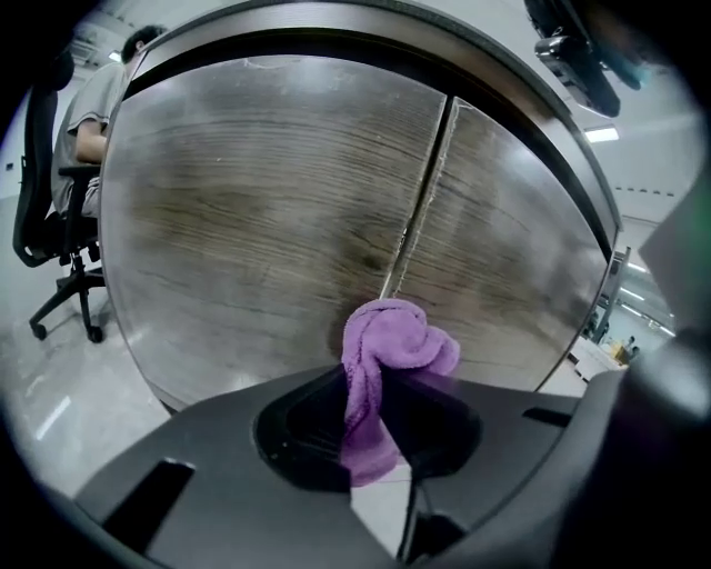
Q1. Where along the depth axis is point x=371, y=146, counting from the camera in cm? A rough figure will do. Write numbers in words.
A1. Eight centimetres

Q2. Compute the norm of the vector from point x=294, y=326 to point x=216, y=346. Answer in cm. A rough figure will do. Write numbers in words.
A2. Nine centimetres

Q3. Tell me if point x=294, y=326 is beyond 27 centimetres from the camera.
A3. No

